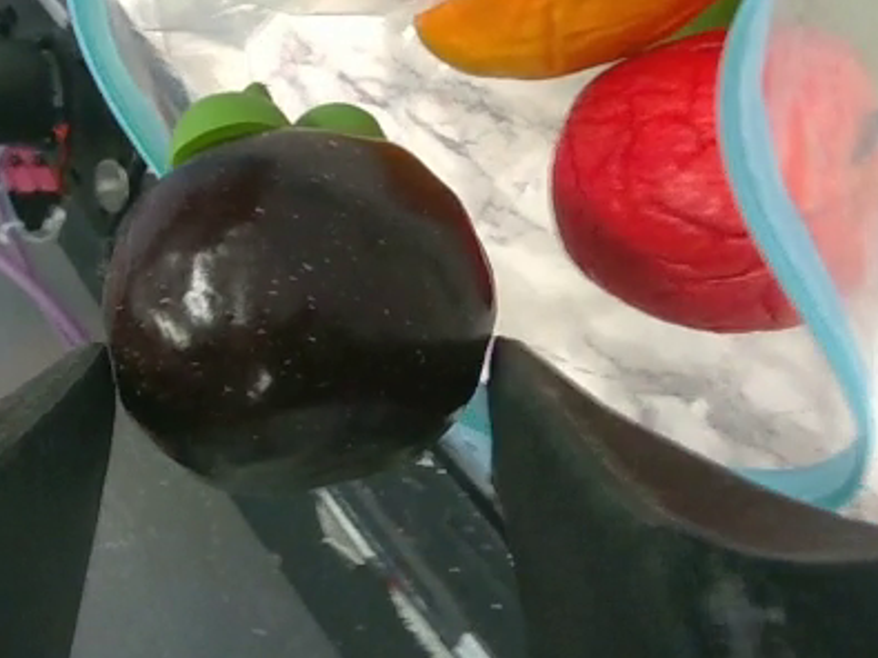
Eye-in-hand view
Measured across, the dark round fruit comes to 5.7 cm.
Seen from the camera, the dark round fruit lies at a depth of 11.7 cm.
